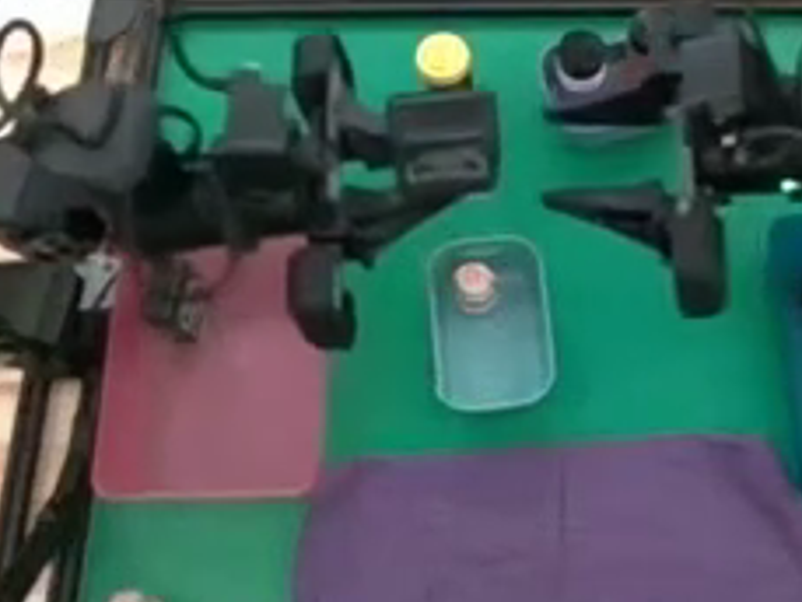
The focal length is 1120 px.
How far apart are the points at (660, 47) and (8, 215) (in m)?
0.387
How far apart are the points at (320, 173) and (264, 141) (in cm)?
6.5
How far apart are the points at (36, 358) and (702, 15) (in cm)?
62.3
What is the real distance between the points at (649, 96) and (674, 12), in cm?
5.0
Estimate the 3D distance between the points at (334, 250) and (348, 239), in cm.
1.4
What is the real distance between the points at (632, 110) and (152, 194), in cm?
27.3
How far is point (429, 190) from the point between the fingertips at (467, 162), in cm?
3.0
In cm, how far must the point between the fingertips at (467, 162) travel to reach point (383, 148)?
5.2
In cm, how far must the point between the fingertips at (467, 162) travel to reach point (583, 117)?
7.3
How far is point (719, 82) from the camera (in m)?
0.550
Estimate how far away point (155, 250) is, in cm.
65.0
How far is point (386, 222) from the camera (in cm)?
64.6
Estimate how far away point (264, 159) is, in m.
0.581
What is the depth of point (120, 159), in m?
0.568
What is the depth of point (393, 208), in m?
0.626
